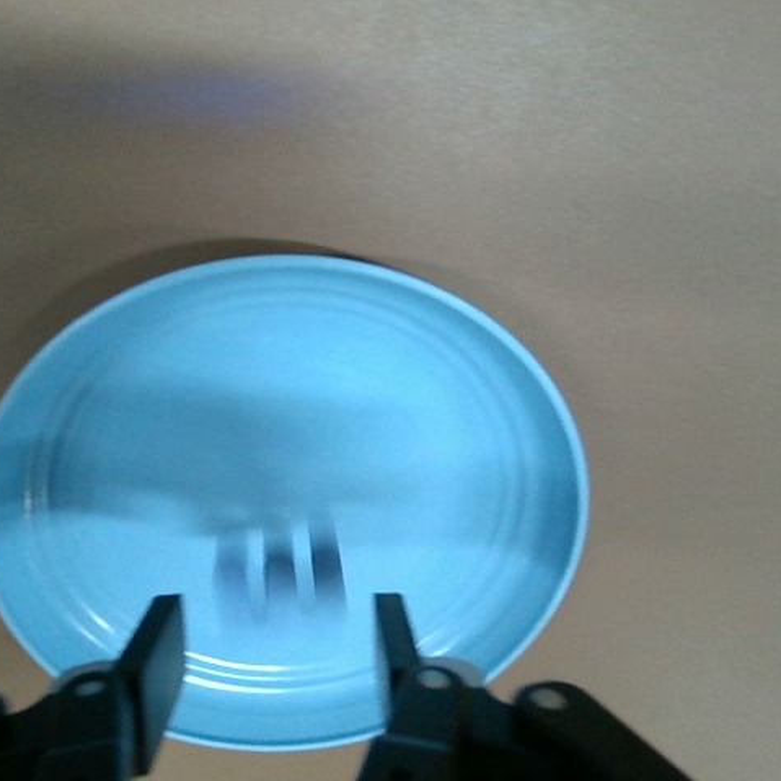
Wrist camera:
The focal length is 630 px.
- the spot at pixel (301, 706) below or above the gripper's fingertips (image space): below
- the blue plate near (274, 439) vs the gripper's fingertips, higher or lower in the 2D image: higher
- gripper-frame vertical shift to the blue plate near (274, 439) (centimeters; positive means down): -4
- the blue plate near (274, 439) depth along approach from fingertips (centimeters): 5
